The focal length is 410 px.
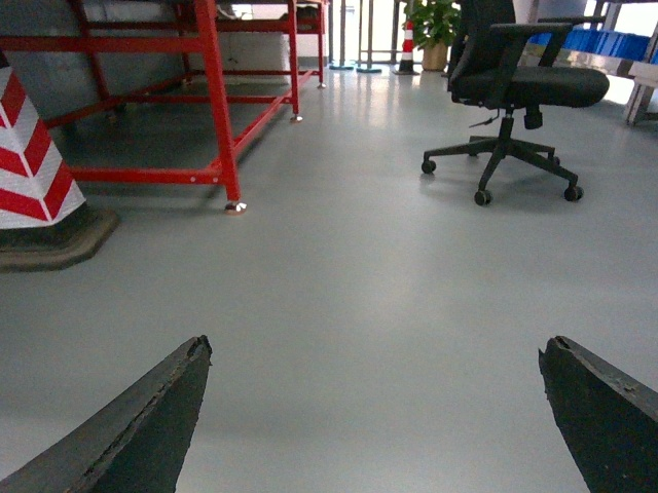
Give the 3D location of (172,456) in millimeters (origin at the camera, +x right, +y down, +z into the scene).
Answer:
(-34, 42, 85)

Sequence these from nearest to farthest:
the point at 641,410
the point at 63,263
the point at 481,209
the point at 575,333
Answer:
the point at 641,410, the point at 575,333, the point at 63,263, the point at 481,209

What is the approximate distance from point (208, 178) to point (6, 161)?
1.807ft

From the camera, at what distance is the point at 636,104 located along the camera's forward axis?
2492mm

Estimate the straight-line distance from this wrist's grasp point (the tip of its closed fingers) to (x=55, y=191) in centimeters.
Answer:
139.3

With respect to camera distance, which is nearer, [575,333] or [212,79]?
[575,333]

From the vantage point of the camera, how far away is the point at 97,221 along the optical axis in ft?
4.43

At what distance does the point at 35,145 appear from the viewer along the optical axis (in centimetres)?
114.1

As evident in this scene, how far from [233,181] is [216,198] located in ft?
0.61

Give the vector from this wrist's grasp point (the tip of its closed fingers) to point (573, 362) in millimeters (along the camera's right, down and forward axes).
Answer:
(41, 0, -15)

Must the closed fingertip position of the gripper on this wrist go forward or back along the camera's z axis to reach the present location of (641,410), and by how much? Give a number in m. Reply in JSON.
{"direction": "back", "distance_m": 0.030}

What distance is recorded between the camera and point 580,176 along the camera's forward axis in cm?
182.9

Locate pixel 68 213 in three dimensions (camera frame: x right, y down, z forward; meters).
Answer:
(-0.820, -0.130, 1.243)

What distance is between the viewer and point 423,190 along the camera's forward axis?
167.4cm

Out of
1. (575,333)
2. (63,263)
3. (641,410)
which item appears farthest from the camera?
(63,263)

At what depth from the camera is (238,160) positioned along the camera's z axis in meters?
1.98

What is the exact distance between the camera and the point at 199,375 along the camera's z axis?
96 millimetres

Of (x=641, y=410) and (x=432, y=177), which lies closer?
(x=641, y=410)

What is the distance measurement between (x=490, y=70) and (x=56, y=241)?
1.59 metres

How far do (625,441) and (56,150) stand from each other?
58.74 inches

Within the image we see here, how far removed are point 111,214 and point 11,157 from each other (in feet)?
1.13

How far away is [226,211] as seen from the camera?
58.80 inches

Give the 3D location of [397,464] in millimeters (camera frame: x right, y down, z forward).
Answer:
(100, 347, 676)

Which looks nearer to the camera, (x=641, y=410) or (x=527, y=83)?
(x=641, y=410)

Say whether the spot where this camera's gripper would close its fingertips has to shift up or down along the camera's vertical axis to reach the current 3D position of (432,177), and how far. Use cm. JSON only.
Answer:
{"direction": "up", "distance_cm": 36.9}

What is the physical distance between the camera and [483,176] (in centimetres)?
157.9

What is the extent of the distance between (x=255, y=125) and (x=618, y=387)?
6.734ft
